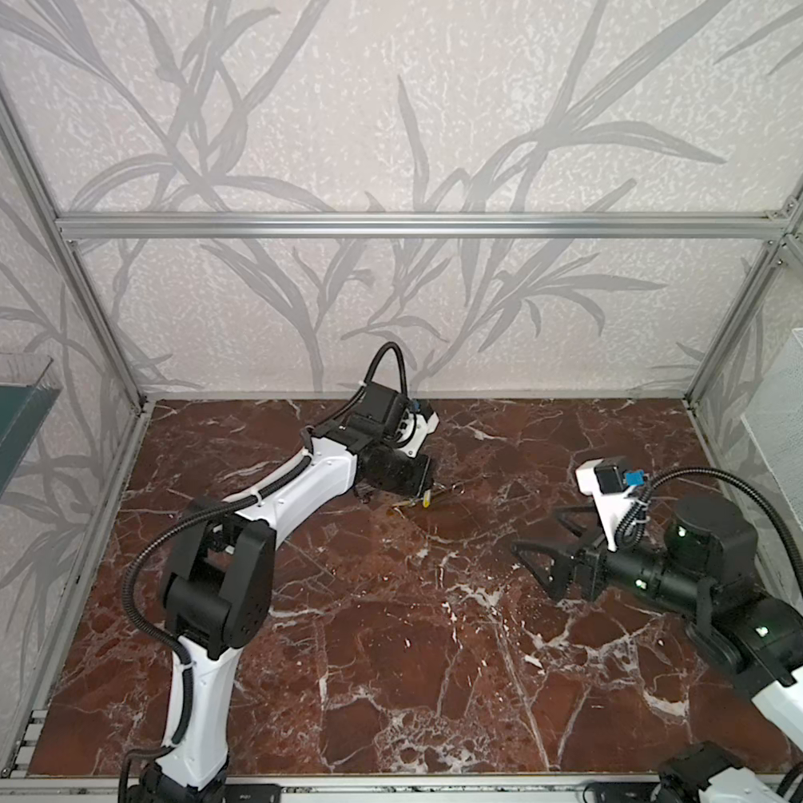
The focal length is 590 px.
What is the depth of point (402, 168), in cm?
92.7
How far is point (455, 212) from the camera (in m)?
0.977
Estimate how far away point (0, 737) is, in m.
0.852
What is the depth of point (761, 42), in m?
0.796
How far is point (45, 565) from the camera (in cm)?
96.7
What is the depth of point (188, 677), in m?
0.584
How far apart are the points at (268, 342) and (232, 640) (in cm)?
75.5
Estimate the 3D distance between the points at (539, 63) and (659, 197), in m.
0.303
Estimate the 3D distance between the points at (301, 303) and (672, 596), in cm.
81.0
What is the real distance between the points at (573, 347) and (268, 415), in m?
0.642
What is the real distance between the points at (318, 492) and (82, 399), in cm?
67.3
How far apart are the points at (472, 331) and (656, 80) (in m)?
0.493
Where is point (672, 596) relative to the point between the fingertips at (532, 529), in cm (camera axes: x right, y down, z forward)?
11.0, 5.0, -11.9
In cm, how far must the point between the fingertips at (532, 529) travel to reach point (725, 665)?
24.5
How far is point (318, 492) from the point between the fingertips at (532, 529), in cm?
25.9
